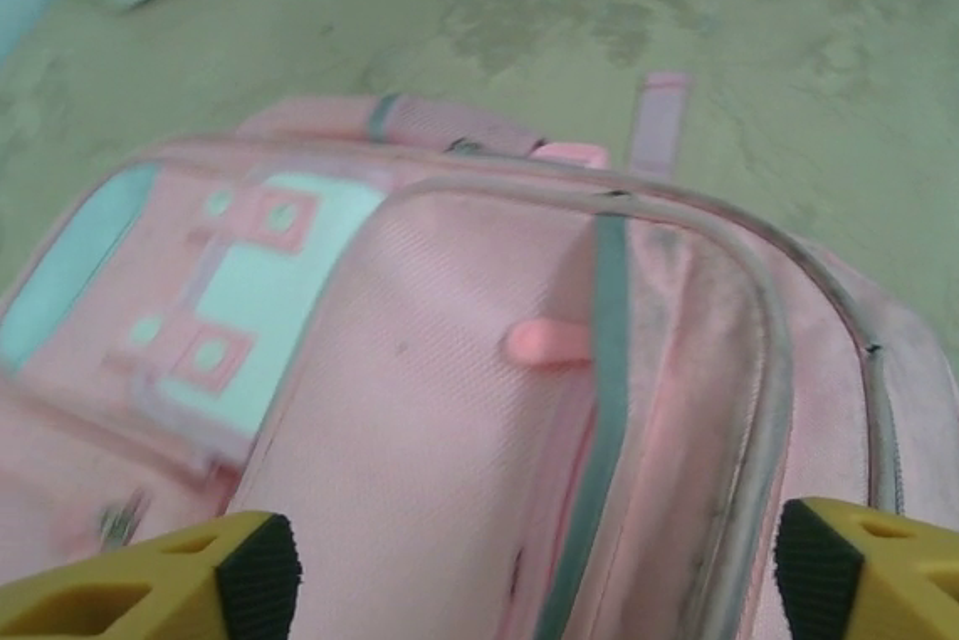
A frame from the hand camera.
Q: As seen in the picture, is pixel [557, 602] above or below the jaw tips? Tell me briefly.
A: Pixel [557, 602] appears below the jaw tips in the picture.
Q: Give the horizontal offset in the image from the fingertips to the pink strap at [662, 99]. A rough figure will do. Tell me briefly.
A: Should be 8 centimeters to the right.
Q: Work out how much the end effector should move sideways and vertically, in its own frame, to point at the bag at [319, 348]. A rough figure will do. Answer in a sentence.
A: You'd move 7 centimeters to the left and 4 centimeters down.
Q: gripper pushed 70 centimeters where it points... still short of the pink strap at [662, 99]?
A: No.
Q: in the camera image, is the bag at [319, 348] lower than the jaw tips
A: No.
